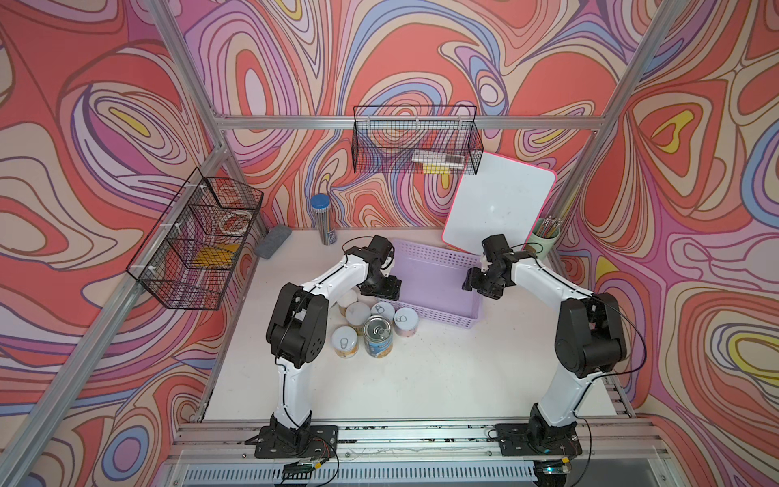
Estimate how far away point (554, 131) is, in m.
0.955
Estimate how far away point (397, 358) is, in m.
0.895
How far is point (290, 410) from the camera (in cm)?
61.2
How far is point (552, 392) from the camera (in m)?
0.615
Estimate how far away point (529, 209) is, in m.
0.924
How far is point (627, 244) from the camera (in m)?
0.837
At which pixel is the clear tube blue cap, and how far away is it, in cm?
(320, 201), 116.7 cm
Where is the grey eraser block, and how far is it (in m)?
(271, 243), 1.150 m
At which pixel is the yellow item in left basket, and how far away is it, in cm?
(214, 255), 72.6 cm
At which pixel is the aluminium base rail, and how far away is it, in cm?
(365, 455), 73.4 cm
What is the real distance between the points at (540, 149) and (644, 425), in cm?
85.5
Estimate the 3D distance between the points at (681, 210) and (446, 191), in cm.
65.8
